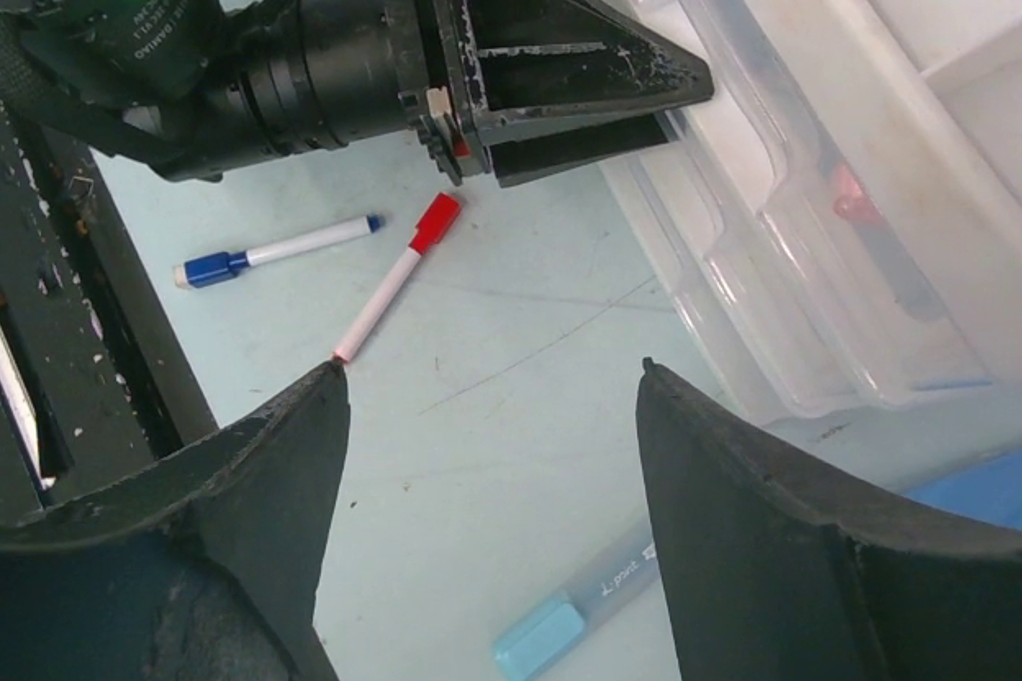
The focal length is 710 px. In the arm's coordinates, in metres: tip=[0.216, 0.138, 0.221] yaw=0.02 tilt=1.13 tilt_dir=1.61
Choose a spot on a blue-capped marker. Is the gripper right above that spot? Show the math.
Blue-capped marker: at (210, 270)
Spot straight below the gripper: (513, 428)
Error right in the picture ~ -0.158 m
Error up in the picture ~ 0.082 m
Picture right, in the arm's axes = (cos(yaw), sin(yaw)) = (cos(0.02), sin(0.02)) = (1.000, 0.020)
Picture up, in the arm's axes = (-sin(yaw), cos(yaw)) = (-0.020, 1.000)
Move = error right * picture right + error up * picture up = -0.158 * (1.000, 0.020) + 0.082 * (-0.020, 1.000) = (-0.160, 0.079) m
Goal = tip + move = (0.216, 0.138) + (-0.160, 0.079) = (0.056, 0.217) m
Length of the move = sqrt((-0.160)**2 + 0.079**2) = 0.178 m
Lined up (within 0.02 m)? 0.178 >= 0.02, so no
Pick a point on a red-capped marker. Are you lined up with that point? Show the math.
Red-capped marker: at (438, 218)
Spot straight below the gripper: (513, 428)
Error right in the picture ~ -0.038 m
Error up in the picture ~ 0.108 m
Picture right, in the arm's axes = (cos(yaw), sin(yaw)) = (cos(0.02), sin(0.02)) = (1.000, 0.020)
Picture up, in the arm's axes = (-sin(yaw), cos(yaw)) = (-0.020, 1.000)
Move = error right * picture right + error up * picture up = -0.038 * (1.000, 0.020) + 0.108 * (-0.020, 1.000) = (-0.040, 0.107) m
Goal = tip + move = (0.216, 0.138) + (-0.040, 0.107) = (0.176, 0.245) m
Length of the move = sqrt((-0.040)**2 + 0.107**2) = 0.114 m
Lined up (within 0.02 m)? 0.114 >= 0.02, so no
